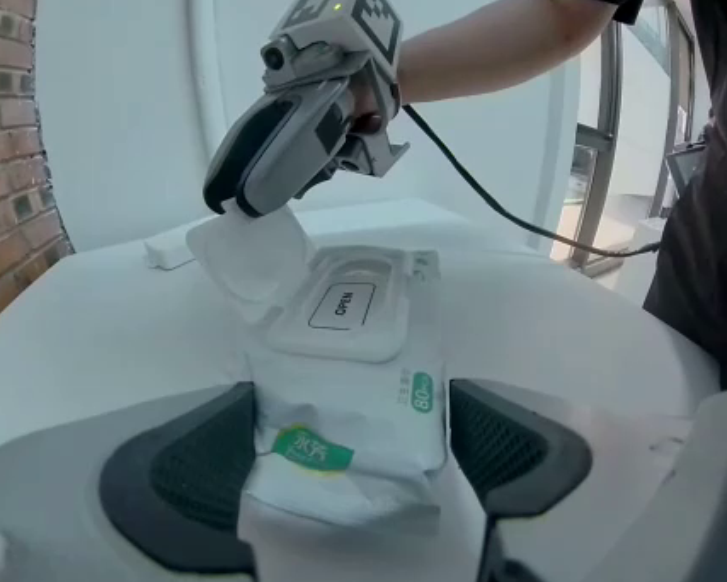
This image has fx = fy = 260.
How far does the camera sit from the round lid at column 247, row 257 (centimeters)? 13.6
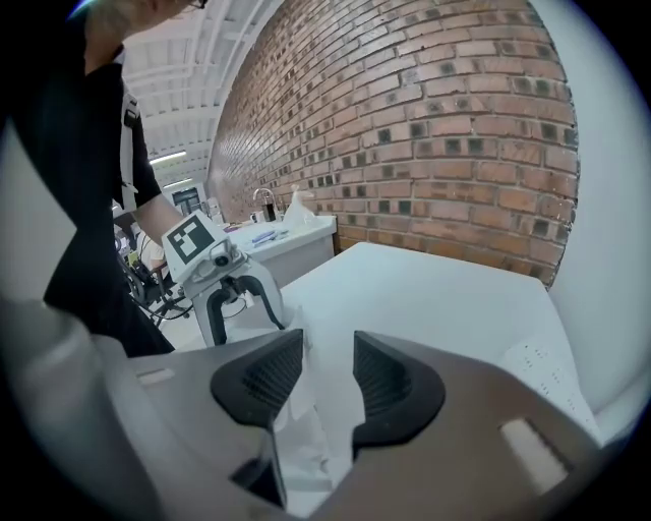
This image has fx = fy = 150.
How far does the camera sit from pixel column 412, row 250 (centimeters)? 51.1
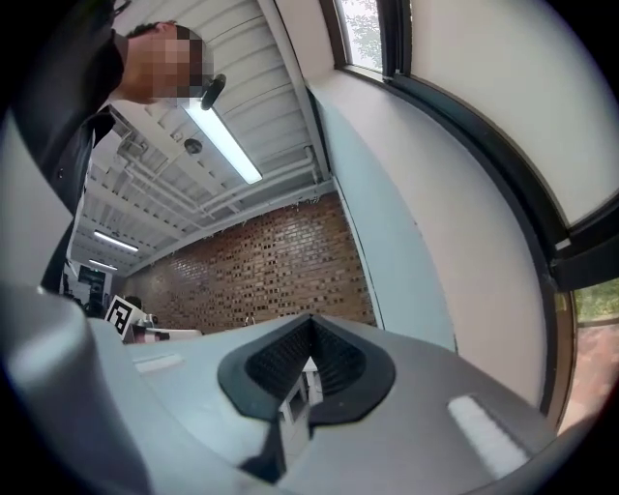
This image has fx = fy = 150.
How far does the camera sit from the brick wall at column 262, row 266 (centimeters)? 185.7
